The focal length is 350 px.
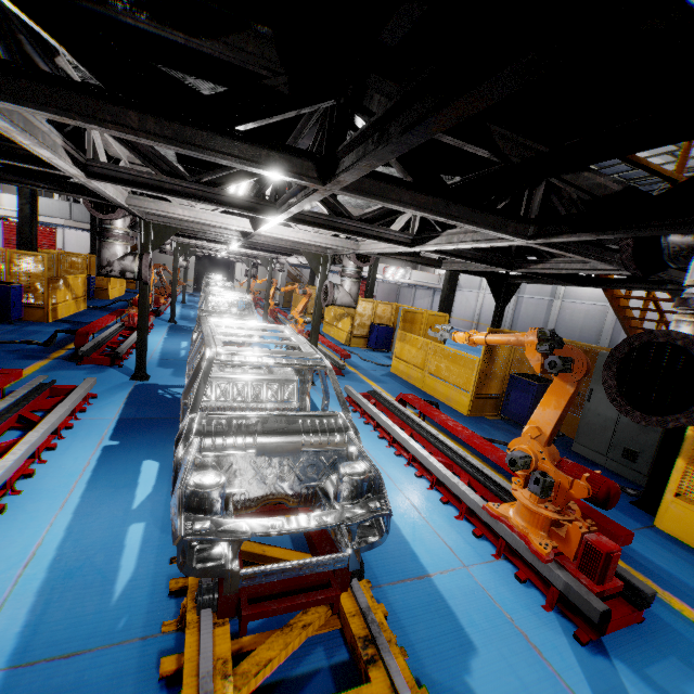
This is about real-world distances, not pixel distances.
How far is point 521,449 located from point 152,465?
15.3ft

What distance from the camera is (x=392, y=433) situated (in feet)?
20.4

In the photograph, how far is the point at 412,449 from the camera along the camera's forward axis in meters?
5.59

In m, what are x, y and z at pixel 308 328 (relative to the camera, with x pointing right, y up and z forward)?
(-2.21, 1.09, 19.89)

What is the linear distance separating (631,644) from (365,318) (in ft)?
44.4

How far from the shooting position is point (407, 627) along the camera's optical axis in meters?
2.94

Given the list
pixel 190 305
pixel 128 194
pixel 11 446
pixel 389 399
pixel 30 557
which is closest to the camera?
pixel 30 557

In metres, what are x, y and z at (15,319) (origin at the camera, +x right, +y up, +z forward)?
(-10.78, 0.90, 11.30)

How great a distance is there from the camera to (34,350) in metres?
8.55

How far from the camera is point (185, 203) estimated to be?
18.5 ft

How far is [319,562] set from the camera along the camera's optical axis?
103 inches

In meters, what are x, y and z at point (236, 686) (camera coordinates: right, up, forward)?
(-0.69, -2.14, 2.19)

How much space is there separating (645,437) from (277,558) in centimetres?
677

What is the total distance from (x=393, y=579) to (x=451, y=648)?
73 cm

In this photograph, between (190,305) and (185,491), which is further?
(190,305)

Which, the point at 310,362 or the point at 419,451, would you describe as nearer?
the point at 310,362

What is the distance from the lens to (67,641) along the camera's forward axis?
2447 millimetres

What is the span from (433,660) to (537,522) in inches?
69.4

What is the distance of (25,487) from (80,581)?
1734mm

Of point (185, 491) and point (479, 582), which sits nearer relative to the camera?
point (185, 491)

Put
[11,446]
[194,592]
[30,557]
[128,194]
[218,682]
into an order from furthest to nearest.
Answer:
[128,194], [11,446], [30,557], [194,592], [218,682]

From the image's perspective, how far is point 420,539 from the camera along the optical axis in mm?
4020

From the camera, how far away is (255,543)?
336 cm
